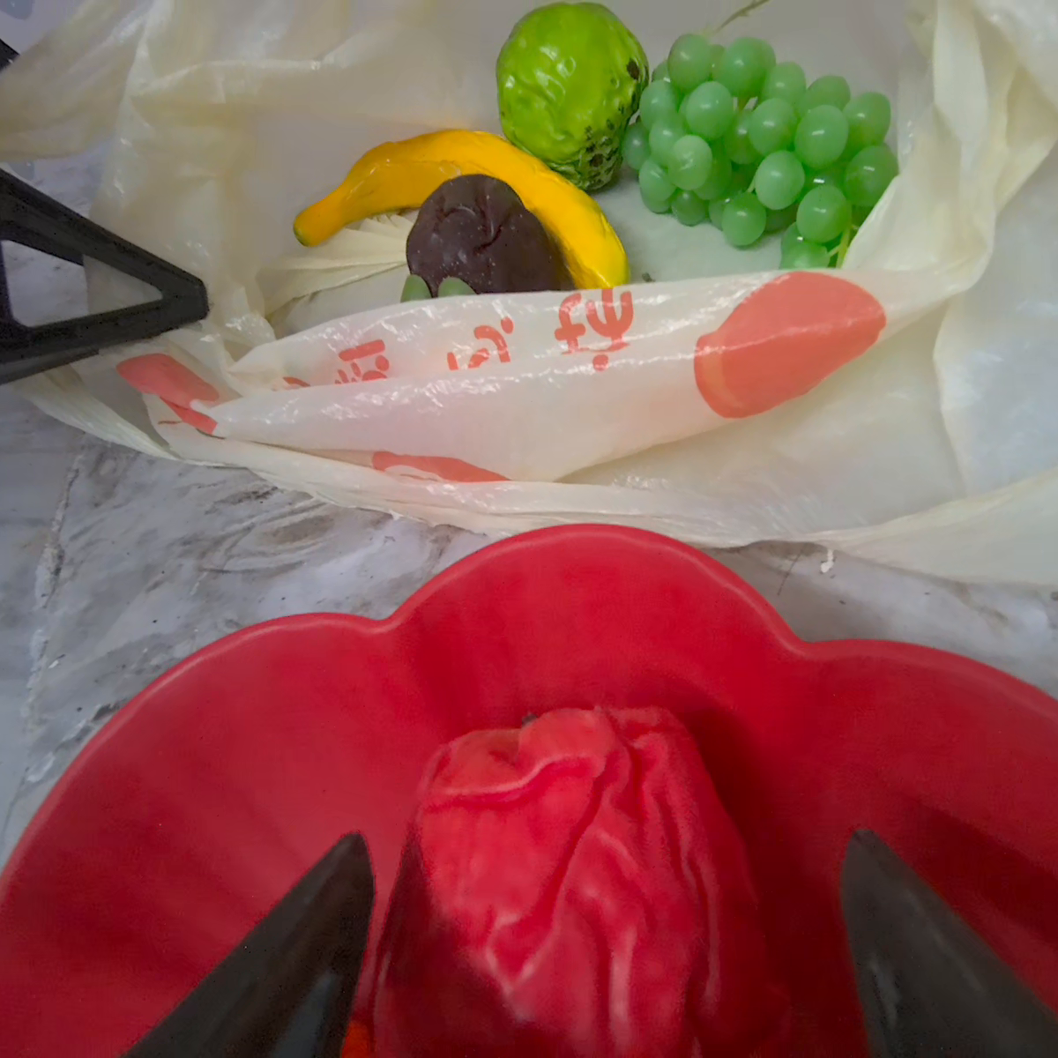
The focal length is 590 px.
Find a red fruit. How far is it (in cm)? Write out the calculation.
Position in the image: (562, 807)
Opposite edges: (397, 882), (753, 882)
Size in pixels = 753 − 397 = 356 px
Actual size ≈ 5.3 cm
Distance = focal length × actual size / size in pixels = 590 × 5.3 / 356 = 8.8 cm
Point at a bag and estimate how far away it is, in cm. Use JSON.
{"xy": [1009, 276], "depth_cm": 13.7}
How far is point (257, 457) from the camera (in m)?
0.195
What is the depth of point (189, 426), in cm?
19.4
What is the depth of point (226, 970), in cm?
6.7
